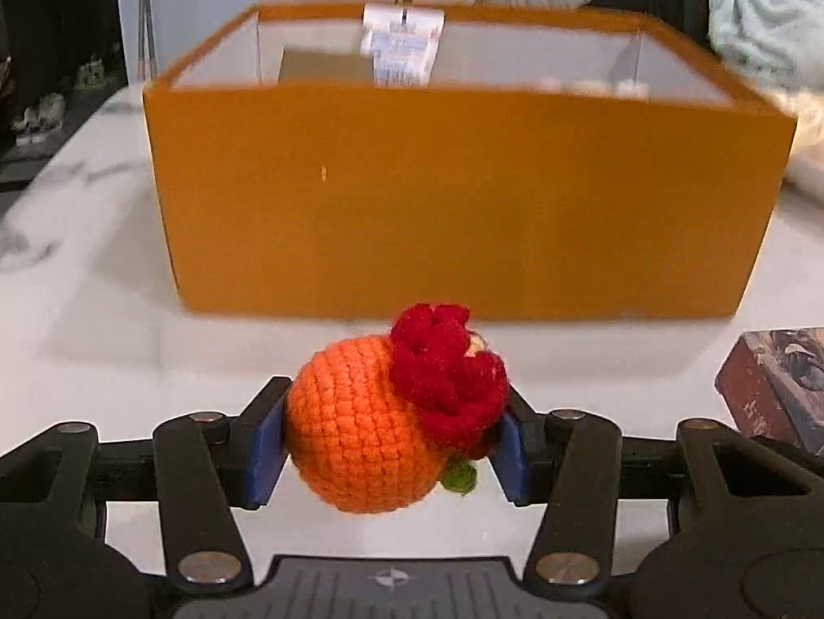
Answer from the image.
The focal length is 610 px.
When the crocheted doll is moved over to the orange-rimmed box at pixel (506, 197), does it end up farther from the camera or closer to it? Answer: farther
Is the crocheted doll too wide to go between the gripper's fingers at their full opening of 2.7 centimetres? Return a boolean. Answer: true
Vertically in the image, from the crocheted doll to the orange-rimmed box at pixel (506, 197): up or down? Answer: up
